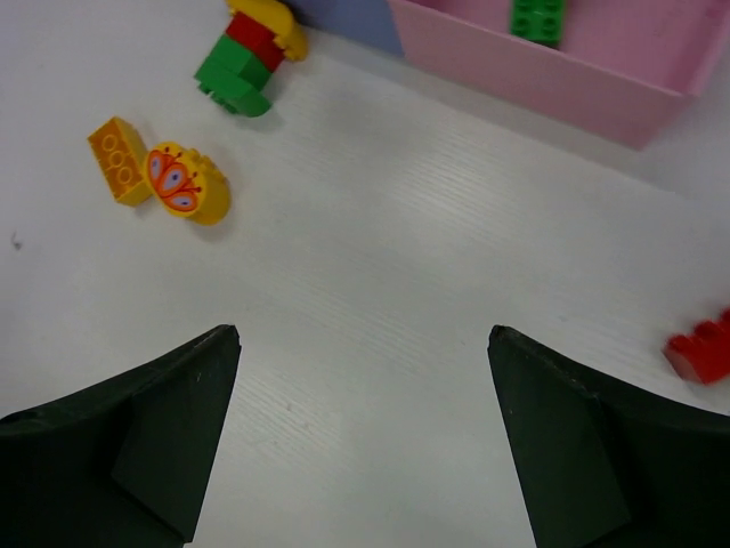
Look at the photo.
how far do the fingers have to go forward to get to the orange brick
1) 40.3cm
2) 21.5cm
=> 2
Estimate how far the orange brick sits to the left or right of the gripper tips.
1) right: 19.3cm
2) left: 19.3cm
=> 2
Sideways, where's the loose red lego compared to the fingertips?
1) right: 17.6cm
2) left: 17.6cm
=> 1
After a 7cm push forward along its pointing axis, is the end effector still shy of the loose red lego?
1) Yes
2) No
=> 2
